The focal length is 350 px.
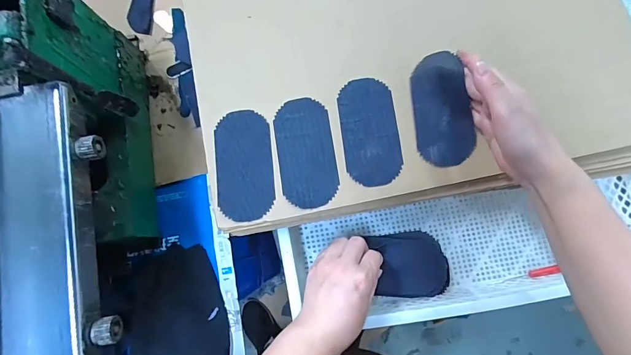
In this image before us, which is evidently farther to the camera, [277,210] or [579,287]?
[277,210]

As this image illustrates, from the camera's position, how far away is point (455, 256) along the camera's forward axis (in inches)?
17.96

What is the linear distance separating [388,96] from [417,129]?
53mm

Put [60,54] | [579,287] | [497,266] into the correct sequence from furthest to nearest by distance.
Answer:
[497,266] → [60,54] → [579,287]

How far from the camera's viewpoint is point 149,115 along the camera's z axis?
0.55 meters

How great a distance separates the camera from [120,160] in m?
0.47

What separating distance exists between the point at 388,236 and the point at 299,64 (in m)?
0.25

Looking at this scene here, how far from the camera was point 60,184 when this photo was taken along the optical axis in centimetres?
32.0

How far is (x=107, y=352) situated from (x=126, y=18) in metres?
0.51

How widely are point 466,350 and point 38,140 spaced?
49.42 inches

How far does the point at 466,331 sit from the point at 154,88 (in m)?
1.16

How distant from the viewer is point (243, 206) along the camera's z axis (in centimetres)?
39.8

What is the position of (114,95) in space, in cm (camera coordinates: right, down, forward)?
(-25.6, -10.4, 44.1)

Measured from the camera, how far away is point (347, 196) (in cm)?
40.4

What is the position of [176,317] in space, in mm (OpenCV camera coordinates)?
(-202, 203, 502)

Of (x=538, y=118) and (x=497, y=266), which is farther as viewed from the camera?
(x=497, y=266)

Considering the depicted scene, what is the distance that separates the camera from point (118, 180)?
1.519 feet

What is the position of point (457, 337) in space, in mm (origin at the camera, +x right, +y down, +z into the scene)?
(468, 526, 1139)

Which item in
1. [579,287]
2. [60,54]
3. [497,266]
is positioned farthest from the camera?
[497,266]

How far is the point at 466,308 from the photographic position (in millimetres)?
405

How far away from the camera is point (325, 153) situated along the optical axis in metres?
0.41

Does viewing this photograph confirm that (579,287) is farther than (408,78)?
No

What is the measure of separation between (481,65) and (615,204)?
294mm
